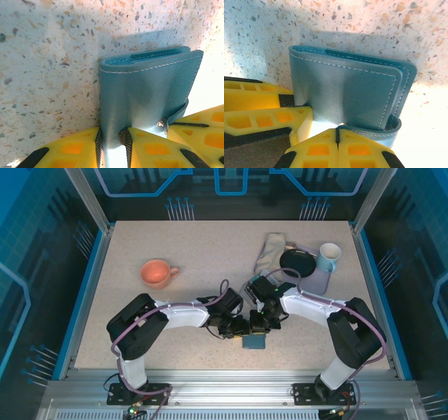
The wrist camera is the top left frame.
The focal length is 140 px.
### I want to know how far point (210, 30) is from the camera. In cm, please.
Around 12.4cm.

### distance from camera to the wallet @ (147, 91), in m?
0.078m, roughly.

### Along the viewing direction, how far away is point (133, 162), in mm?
Approximately 64mm.

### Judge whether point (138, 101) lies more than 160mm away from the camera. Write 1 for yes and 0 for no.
0

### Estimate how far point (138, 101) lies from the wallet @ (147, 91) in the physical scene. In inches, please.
It's about 0.3in.

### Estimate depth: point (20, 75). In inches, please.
I'd estimate 2.1in.

